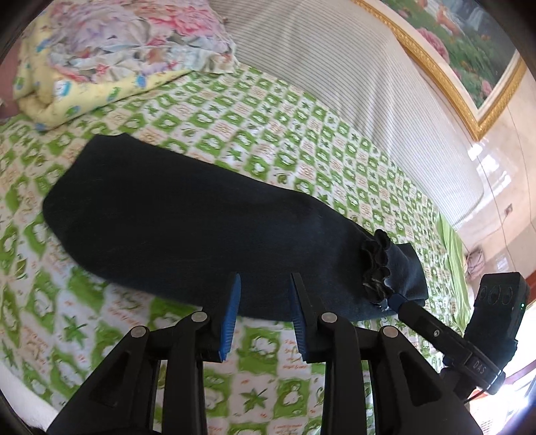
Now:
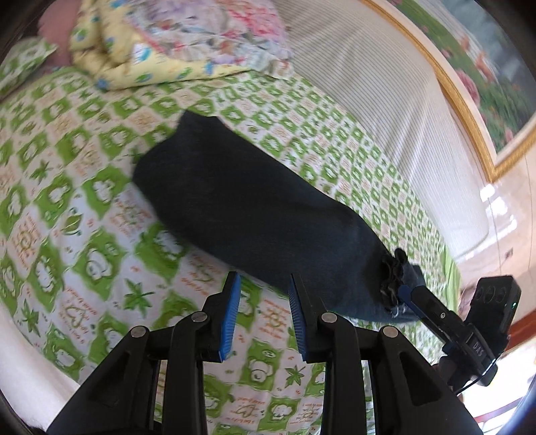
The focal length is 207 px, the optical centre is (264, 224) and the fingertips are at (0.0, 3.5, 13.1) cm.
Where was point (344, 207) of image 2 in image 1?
[302, 196]
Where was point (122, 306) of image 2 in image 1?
[64, 338]
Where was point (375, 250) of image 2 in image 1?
[349, 239]
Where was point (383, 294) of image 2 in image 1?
[367, 287]
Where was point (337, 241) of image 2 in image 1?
[291, 237]
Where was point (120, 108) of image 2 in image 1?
[55, 146]
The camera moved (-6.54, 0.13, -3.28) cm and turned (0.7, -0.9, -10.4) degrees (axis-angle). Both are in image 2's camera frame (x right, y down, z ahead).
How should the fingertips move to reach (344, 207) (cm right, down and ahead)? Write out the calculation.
In image 1: (302, 196)
Lens distortion: too large to triangulate
Estimated depth ≈ 28.9 cm
Right of the camera ≈ 11.9 cm
Down from the camera ≈ -2.5 cm
Offset = (right, down, depth) − fingertips = (11.9, -2.5, 28.9) − (0.0, 3.5, 13.1) = (11.9, -6.0, 15.8) cm
Would closing now pinch that exact spot? no
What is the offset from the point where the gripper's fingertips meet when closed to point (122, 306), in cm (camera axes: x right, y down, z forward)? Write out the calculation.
In image 1: (64, 338)
Lens distortion: too large to triangulate
Estimated depth ≈ 11.6 cm
Right of the camera ≈ -10.3 cm
Down from the camera ≈ 6.0 cm
Offset = (right, down, depth) − fingertips = (-10.3, 6.0, 11.6) − (0.0, 3.5, 13.1) = (-10.3, 2.5, -1.5) cm
Would closing now pinch that exact spot? no
